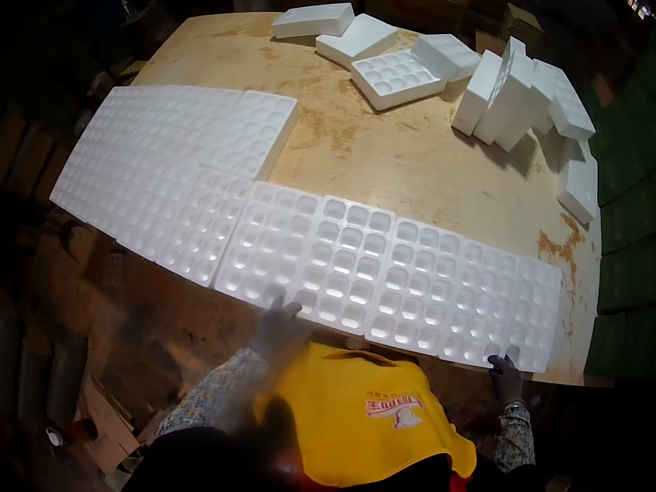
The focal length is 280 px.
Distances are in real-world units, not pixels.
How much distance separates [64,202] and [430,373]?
6.115 ft

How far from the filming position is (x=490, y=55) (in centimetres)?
68.4

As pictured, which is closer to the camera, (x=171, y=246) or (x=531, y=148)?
(x=171, y=246)

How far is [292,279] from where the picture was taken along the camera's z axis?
62.8 centimetres

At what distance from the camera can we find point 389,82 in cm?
78.0

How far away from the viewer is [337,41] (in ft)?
2.738

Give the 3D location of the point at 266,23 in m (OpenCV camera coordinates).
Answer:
(-0.241, -1.005, 0.968)

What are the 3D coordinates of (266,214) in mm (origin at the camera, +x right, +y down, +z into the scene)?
(-152, -78, 686)

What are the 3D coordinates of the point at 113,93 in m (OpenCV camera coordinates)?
(-0.945, -0.683, 0.860)

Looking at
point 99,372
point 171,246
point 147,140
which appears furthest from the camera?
point 99,372

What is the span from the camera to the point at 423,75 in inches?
31.09

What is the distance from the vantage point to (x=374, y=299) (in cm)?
62.0

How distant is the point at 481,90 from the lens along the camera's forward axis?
63.9cm

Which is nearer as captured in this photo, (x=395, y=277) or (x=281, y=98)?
(x=395, y=277)

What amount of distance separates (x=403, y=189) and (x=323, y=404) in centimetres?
60.7

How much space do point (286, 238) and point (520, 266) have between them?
62.2 centimetres

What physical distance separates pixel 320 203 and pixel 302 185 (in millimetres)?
123

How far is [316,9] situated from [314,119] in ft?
1.748

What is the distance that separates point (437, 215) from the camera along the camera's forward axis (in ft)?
2.414

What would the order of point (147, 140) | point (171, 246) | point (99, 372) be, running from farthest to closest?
point (99, 372), point (147, 140), point (171, 246)

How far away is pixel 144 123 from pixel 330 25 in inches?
30.99

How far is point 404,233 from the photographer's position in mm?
681
